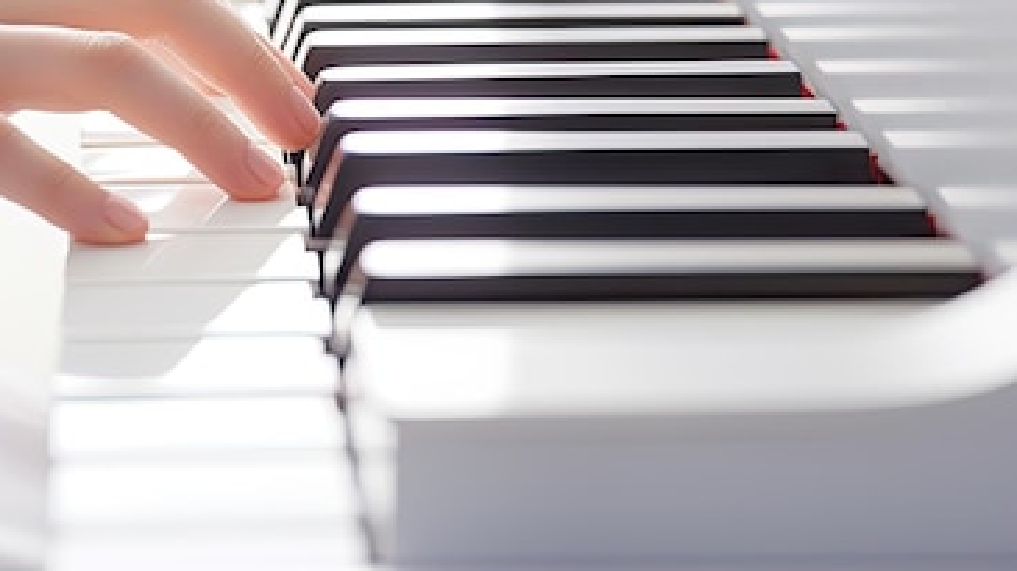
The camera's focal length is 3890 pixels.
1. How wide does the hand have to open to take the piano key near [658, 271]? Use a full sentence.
The physical width of the piano key near [658, 271] comes out to 0.3 inches.
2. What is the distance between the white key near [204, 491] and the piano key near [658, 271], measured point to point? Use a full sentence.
The actual distance between the white key near [204, 491] and the piano key near [658, 271] is close to 3.5 inches.
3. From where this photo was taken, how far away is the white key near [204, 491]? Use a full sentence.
The depth at the white key near [204, 491] is 22.7 inches.
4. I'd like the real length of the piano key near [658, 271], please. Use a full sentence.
In the real world, the longest dimension of the piano key near [658, 271] is about 3.9 inches.
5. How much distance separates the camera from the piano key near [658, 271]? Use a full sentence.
In camera coordinates, the piano key near [658, 271] has a depth of 24.3 inches.
